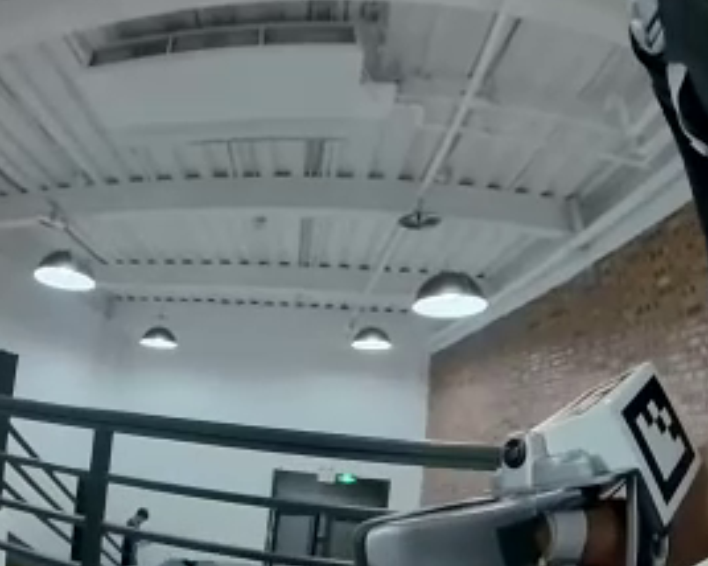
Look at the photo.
As seen in the photo, which lies farther from the camera: pixel <14, 133> or pixel <476, 487>? Reply in plain English.
Pixel <476, 487> is further away.
Pixel <484, 234> closer than 8 meters to the lens?
yes
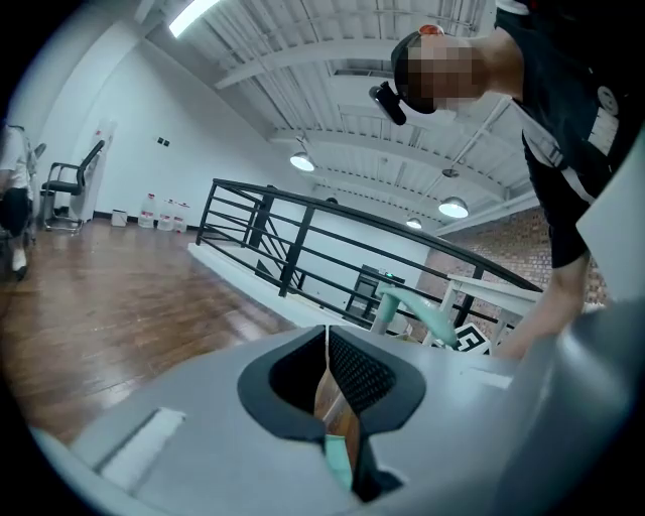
As seen in the photo, which lies farther from the camera: pixel <448, 208> or pixel <190, 284>? Reply in plain English.
Pixel <448, 208> is further away.
Pixel <447, 182> closer than 6 meters to the lens?
yes
